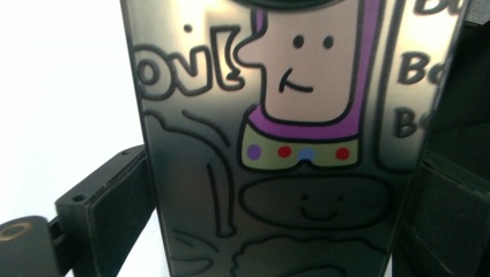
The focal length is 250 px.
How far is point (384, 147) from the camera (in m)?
0.06
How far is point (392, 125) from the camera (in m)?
0.06
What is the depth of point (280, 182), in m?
0.07
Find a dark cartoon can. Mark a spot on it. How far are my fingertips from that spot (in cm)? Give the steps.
Where the fingertips would meet: at (266, 155), depth ≈ 11.4 cm
Dark cartoon can: at (277, 143), depth ≈ 6.2 cm
Ahead = object depth - fingertip depth = 6.2 - 11.4 = -5.2 cm
Right of the fingertips ≈ -0.2 cm
Down from the fingertips ≈ -0.6 cm
Total distance = sqrt(ahead^2 + right^2 + down^2) = sqrt((-5.2)^2 + (-0.2)^2 + (-0.6)^2) = 5.2 cm
